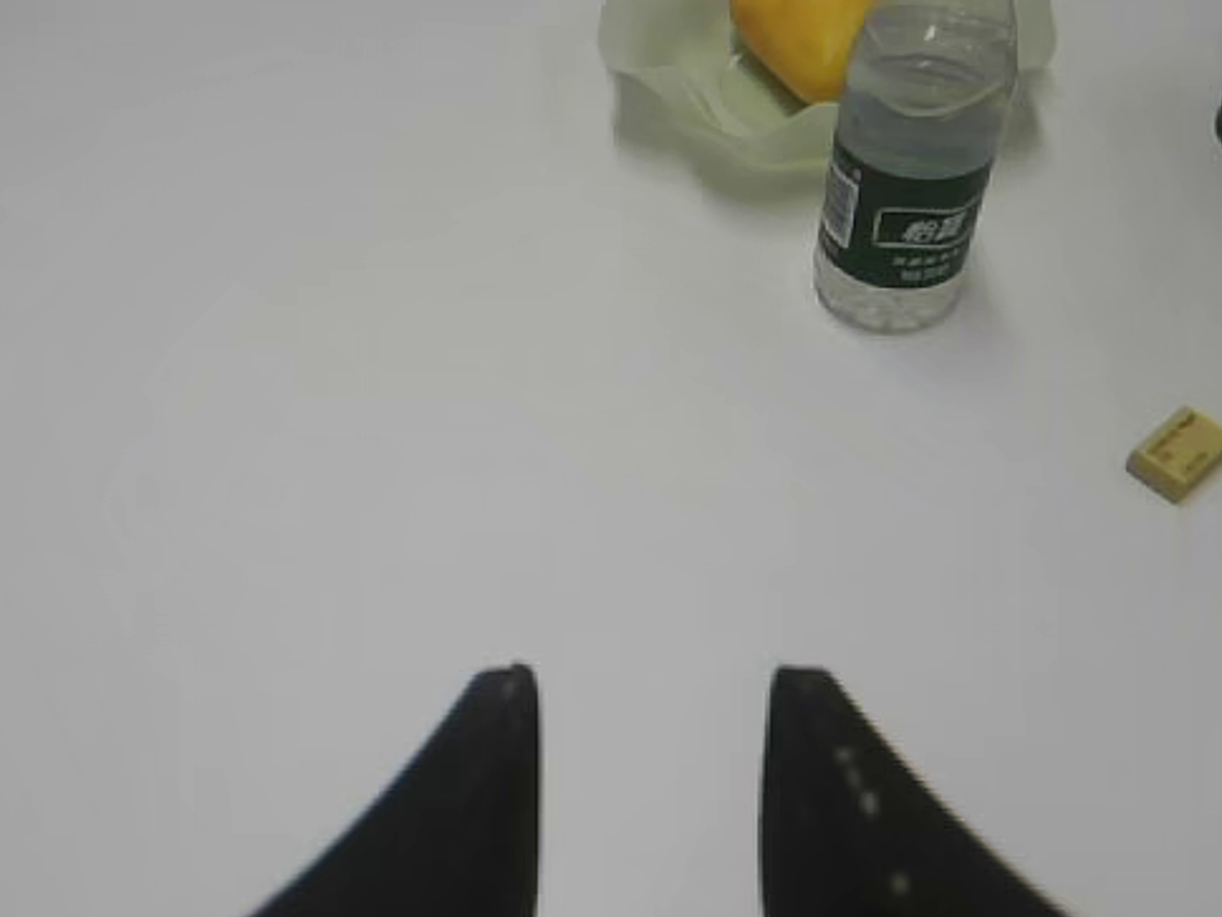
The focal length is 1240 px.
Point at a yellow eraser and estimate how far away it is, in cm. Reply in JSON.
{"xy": [1190, 443], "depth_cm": 43.8}
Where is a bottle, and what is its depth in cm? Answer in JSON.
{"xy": [932, 71], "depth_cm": 41.2}
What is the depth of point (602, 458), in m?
0.45
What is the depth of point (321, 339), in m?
0.49
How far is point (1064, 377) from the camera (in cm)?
47.5
